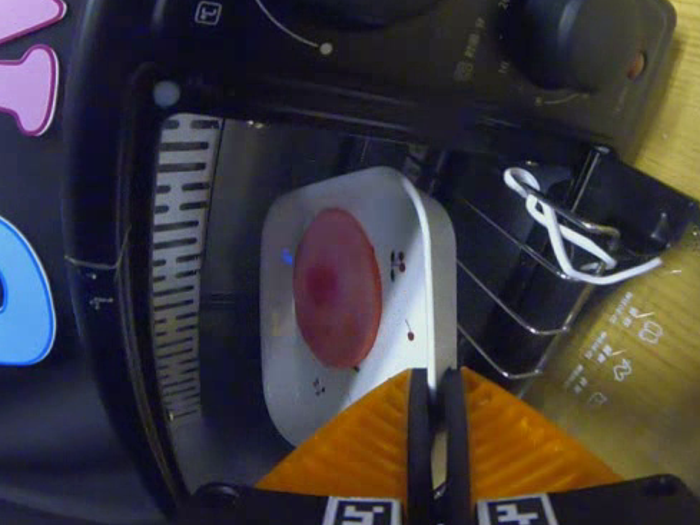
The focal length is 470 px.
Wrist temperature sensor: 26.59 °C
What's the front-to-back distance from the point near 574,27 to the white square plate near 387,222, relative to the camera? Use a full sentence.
The front-to-back separation from the point near 574,27 back to the white square plate near 387,222 is 0.094 metres.
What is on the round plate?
The plate is square; a pinkish-red slice.
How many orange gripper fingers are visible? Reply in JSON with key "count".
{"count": 2}
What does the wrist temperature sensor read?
The wrist temperature sensor reads 26.59 °C.
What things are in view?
A black oven with knobs and an open door, a white plate with a pinkish-red slice, a wire rack, a bent white piece, and an orange gripper.
